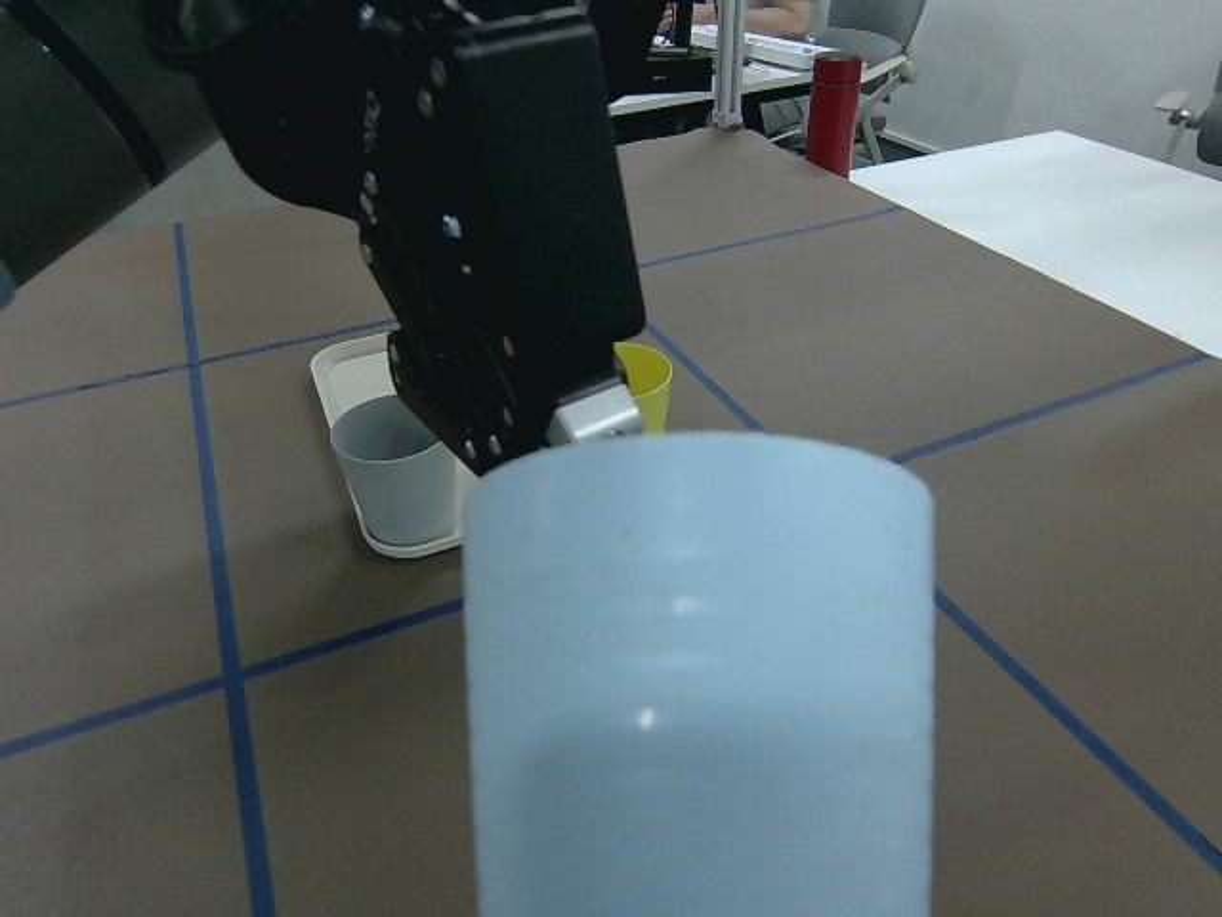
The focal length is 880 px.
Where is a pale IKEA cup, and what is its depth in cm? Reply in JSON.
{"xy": [697, 616], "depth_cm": 12.6}
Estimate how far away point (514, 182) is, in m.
0.175
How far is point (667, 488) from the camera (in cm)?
13.0
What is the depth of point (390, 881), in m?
0.402
